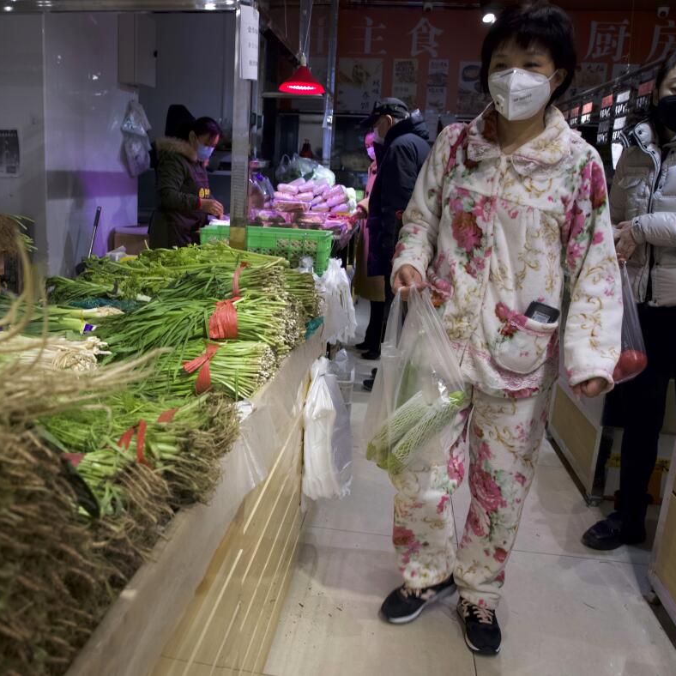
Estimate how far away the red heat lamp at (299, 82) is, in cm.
543.4
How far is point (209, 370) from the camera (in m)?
1.765
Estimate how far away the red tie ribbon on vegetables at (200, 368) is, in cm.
171.9
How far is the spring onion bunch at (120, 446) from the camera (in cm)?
117.5
